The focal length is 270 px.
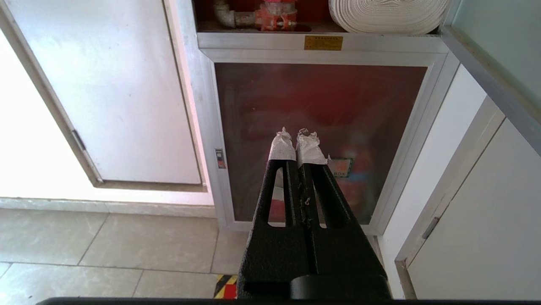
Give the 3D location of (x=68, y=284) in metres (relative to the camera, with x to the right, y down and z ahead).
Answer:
(-0.868, 0.558, 1.153)

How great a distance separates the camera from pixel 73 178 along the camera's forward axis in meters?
1.301

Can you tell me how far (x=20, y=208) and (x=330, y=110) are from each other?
5.565ft

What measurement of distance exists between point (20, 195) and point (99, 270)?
647mm

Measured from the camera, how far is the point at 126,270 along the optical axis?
3.918ft

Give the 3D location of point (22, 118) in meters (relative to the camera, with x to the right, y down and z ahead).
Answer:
(-1.005, -0.136, 1.090)

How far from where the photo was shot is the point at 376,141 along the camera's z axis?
851mm

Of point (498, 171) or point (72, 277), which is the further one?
point (72, 277)

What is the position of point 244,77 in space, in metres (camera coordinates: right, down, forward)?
(-0.074, -0.202, 0.734)

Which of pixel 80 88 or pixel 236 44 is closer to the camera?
pixel 236 44

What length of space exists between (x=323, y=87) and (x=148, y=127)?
0.758 metres

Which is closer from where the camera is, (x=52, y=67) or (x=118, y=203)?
(x=52, y=67)

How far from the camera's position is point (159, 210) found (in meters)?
1.404

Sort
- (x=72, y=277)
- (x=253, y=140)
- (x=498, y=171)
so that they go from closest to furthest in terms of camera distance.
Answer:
(x=498, y=171) → (x=253, y=140) → (x=72, y=277)

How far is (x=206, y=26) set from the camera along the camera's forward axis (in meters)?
0.701

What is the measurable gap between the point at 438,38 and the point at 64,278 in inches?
63.55

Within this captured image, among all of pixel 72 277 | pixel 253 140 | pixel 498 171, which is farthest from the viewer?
pixel 72 277

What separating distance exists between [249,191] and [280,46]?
0.542m

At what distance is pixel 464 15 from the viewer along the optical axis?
568 mm

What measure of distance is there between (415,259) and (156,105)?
1.096 meters

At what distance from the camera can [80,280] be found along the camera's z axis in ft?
3.821

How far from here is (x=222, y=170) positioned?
37.50 inches

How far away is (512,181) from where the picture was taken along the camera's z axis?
547 mm
